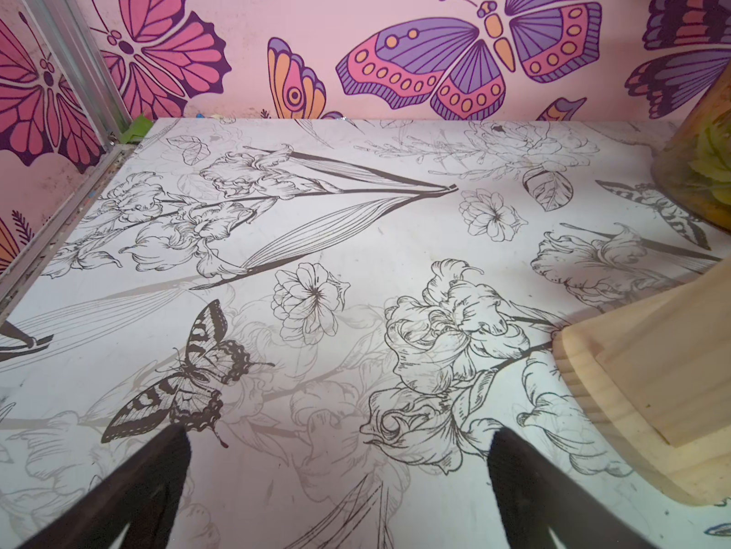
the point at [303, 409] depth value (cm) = 16.9
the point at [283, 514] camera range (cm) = 14.2
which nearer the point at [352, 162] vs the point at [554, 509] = point at [554, 509]
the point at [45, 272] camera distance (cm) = 21.0
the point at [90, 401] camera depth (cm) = 16.2
